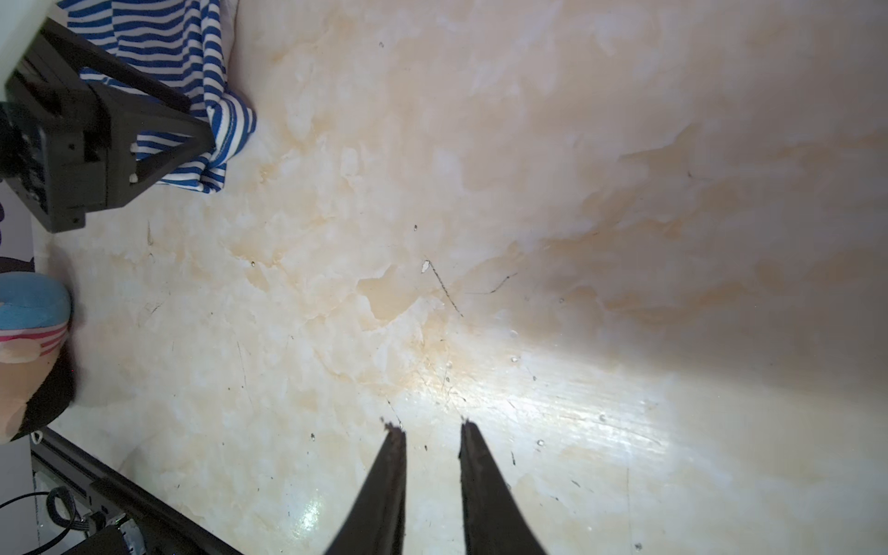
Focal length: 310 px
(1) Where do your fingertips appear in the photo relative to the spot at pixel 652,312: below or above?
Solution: Below.
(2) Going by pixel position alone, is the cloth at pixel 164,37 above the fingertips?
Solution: Yes.
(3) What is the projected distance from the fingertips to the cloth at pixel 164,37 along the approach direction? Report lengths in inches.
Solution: Approx. 9.5 in.
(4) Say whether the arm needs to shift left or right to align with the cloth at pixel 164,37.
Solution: Left.
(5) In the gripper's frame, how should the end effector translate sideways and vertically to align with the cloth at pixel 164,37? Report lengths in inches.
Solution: 8.4 in left and 5.1 in up.
